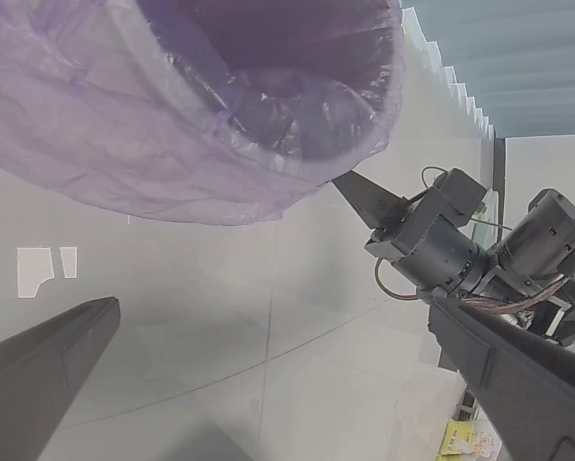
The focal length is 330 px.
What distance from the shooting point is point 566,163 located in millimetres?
1724

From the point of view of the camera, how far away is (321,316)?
2.069ft

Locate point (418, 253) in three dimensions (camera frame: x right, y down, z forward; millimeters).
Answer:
(96, 19, 242)

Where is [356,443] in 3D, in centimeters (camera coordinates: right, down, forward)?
(18.8, 59.2, 87.5)

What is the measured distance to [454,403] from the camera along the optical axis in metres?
2.034

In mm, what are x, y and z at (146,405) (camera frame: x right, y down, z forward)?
(-165, 220, 380)

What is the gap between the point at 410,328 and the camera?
3.394 feet

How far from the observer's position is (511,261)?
0.220m

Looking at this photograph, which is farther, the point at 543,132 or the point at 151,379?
the point at 543,132

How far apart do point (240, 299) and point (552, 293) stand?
0.366 m

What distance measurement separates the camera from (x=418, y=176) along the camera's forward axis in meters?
0.921

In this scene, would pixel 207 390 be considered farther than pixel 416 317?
No

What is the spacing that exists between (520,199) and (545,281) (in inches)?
87.85

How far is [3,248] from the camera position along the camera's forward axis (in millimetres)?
239

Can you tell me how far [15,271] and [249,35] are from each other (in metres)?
0.291

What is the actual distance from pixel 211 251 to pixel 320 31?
291 millimetres

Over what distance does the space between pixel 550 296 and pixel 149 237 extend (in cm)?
37.1

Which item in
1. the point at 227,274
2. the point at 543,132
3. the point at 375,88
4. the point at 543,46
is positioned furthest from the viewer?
the point at 543,132

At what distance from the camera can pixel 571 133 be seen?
162.2cm

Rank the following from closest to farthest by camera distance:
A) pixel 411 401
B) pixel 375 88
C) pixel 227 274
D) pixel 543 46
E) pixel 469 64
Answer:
pixel 375 88 < pixel 227 274 < pixel 543 46 < pixel 469 64 < pixel 411 401

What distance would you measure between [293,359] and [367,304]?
0.255 metres

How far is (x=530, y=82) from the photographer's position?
1046 mm

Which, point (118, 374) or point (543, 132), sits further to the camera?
point (543, 132)
